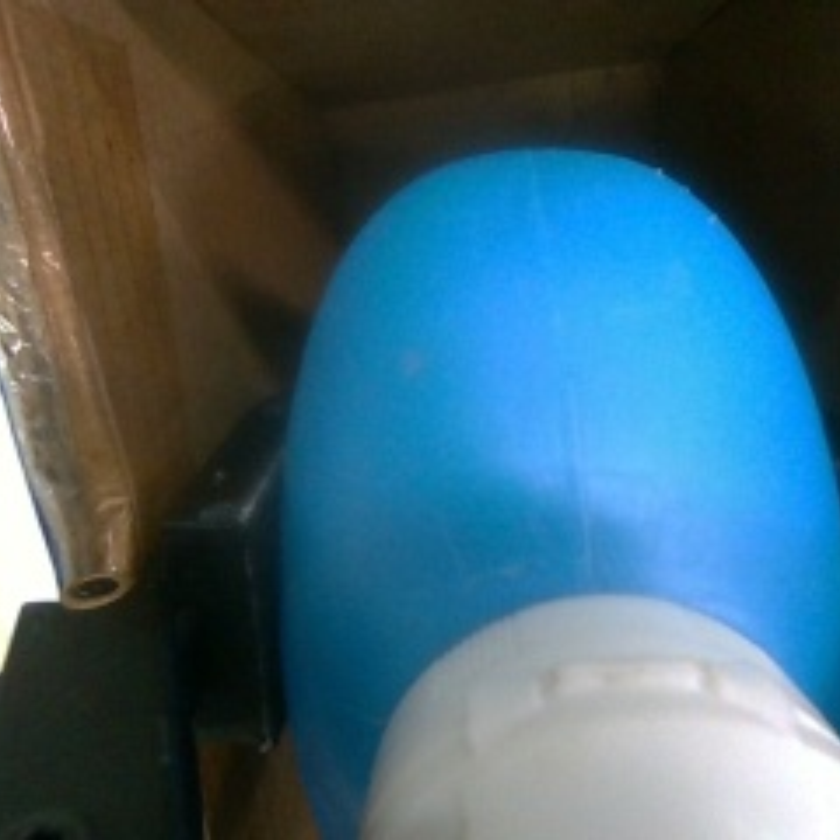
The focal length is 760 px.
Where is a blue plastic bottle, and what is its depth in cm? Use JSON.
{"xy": [558, 446], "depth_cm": 6.8}
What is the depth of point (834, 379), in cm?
12.1
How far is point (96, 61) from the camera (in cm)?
7.5
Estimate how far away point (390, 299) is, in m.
0.077
